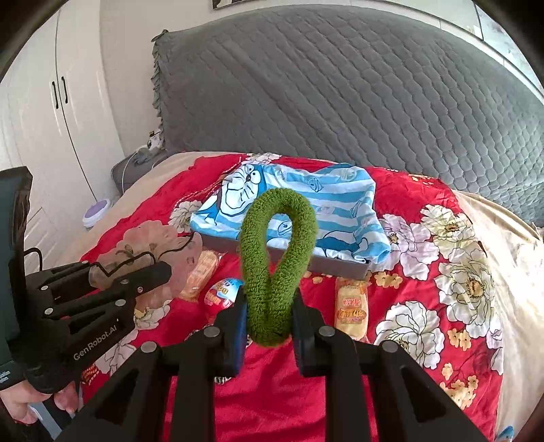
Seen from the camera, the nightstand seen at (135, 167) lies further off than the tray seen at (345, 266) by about 59 cm.
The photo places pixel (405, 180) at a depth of 43 cm.
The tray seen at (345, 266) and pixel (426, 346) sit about 16 cm from each other.
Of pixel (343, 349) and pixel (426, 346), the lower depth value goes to pixel (343, 349).
